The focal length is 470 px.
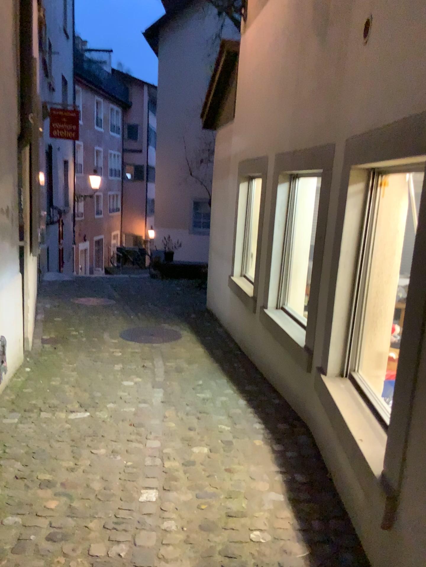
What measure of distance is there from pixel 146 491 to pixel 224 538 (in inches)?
18.9

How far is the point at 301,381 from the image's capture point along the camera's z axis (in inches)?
122

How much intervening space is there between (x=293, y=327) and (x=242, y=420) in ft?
2.59

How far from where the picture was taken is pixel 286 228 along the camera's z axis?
3920 mm

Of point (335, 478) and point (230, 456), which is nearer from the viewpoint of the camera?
point (335, 478)

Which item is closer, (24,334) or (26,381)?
(26,381)

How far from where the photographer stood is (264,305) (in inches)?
164

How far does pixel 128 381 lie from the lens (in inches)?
146

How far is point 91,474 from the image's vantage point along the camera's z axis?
2.34 metres

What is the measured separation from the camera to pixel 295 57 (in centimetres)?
340

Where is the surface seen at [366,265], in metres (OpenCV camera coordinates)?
(0.85, -0.06, 2.56)

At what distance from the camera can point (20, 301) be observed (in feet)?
12.9

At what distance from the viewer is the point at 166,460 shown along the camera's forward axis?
250 cm

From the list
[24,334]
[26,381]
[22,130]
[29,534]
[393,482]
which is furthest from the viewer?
[24,334]

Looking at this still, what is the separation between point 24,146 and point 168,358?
2.20m

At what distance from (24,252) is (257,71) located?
2.76 meters

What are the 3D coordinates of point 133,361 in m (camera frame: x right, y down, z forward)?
(-0.71, 0.75, 4.19)

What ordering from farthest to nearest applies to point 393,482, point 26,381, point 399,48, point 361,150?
1. point 26,381
2. point 361,150
3. point 399,48
4. point 393,482

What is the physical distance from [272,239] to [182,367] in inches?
54.5

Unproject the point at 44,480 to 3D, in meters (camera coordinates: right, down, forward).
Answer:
(-0.81, 0.99, 2.26)

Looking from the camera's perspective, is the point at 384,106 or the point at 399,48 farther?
the point at 384,106

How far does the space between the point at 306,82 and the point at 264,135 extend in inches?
41.9

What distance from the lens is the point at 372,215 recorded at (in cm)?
251
